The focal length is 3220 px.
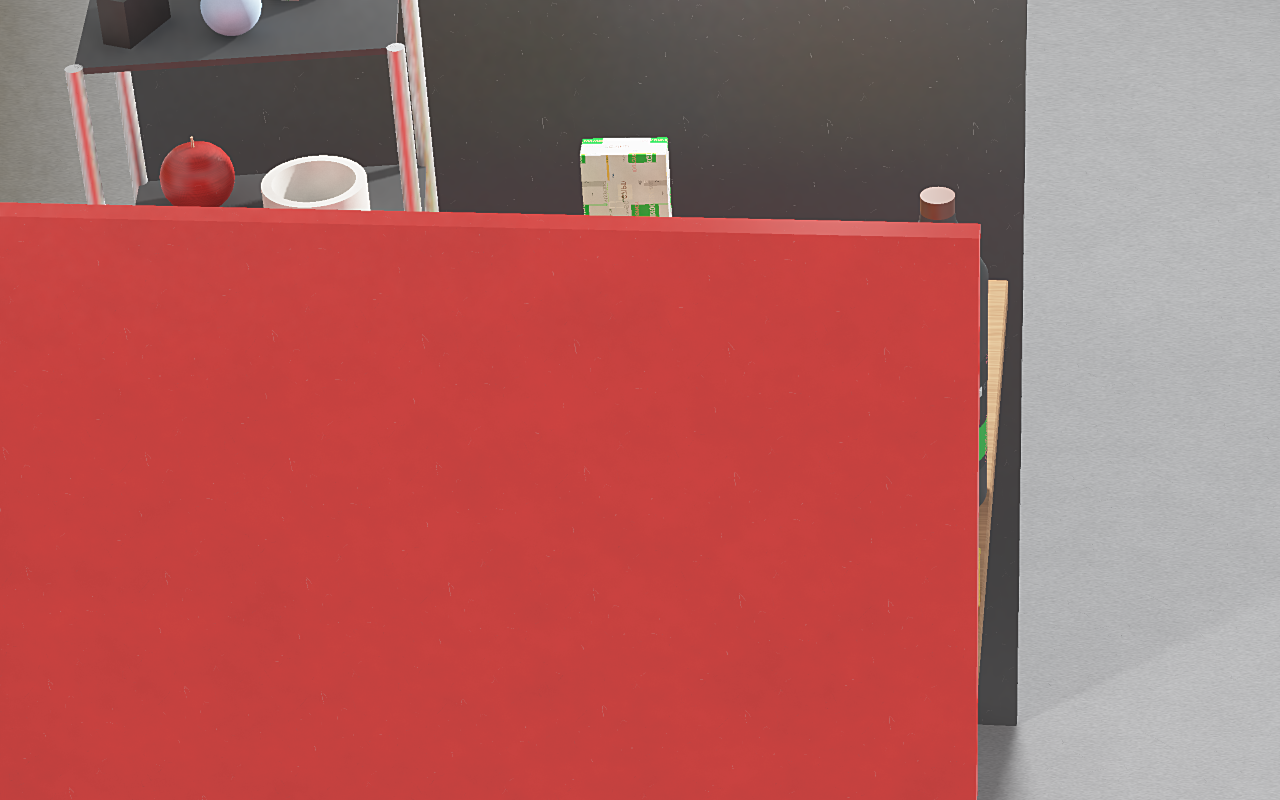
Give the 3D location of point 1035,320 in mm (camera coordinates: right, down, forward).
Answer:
(554, -111, 4506)

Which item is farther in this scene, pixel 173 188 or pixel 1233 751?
pixel 1233 751

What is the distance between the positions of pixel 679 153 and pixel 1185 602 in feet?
3.193

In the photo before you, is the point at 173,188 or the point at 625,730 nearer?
the point at 625,730

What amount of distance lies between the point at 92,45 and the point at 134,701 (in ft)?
1.838

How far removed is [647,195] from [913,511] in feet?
2.939

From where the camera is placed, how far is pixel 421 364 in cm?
233.0

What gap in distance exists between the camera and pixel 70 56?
17.583 ft

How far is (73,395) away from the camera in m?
2.388

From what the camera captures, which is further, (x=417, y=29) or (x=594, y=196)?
(x=594, y=196)

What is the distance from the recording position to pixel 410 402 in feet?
7.709

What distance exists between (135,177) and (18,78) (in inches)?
94.72

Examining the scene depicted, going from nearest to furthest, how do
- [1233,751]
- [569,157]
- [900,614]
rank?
[900,614] < [569,157] < [1233,751]

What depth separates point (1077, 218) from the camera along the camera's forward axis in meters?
4.736

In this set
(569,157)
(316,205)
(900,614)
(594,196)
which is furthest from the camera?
(569,157)

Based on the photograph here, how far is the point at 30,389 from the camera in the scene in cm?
239.0

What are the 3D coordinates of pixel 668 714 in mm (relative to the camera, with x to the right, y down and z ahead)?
(22, 242, 2478)

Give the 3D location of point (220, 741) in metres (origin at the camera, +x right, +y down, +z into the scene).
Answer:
(-0.333, 0.271, 2.556)

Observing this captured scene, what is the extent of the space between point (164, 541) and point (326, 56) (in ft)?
1.505

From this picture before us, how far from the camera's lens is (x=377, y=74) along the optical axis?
3.398 meters

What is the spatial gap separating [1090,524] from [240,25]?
1.746 meters

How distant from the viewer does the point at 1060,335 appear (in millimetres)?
4470

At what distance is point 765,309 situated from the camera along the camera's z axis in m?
2.265
